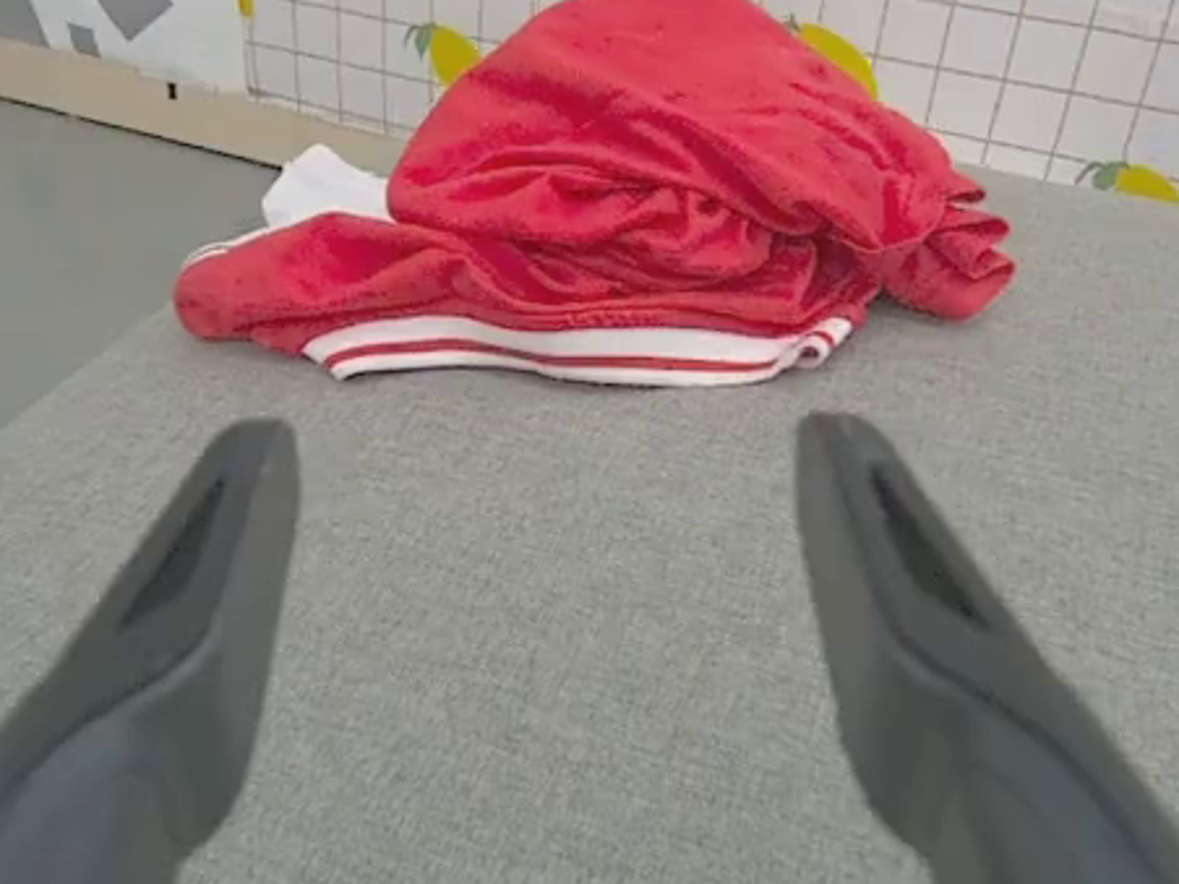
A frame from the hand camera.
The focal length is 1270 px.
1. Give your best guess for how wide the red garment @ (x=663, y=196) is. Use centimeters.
11.3 cm.
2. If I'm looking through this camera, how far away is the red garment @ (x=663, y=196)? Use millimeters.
353 mm.
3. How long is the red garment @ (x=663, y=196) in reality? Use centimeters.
22.8 cm.
